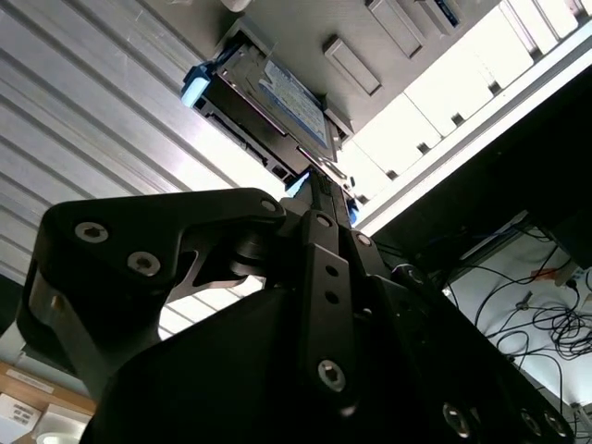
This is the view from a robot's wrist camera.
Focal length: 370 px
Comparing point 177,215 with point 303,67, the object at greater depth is point 303,67.
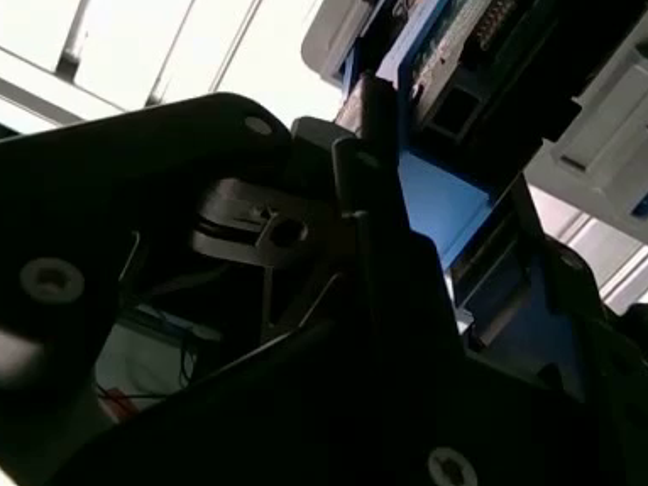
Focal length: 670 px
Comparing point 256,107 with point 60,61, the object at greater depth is point 60,61.
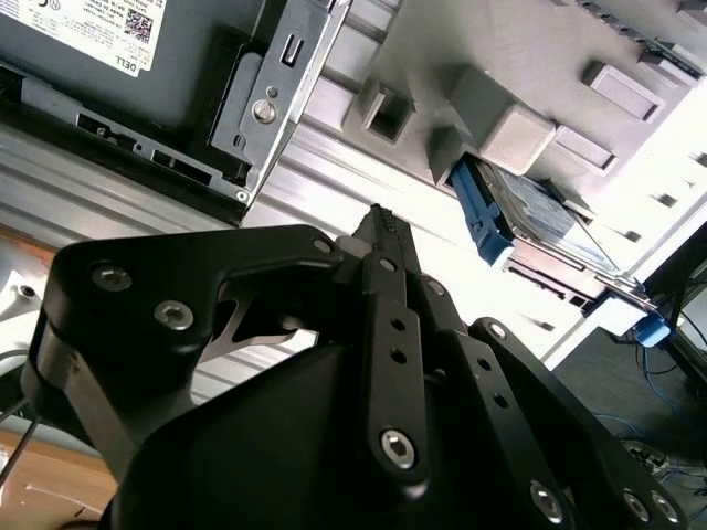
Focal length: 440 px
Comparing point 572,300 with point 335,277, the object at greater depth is point 572,300.
